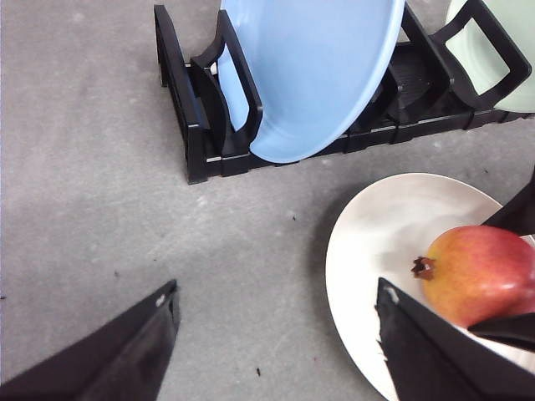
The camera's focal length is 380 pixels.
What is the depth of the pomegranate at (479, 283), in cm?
25.5
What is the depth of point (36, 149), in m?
0.313
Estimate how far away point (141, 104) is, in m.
0.353
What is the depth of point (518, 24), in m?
0.405
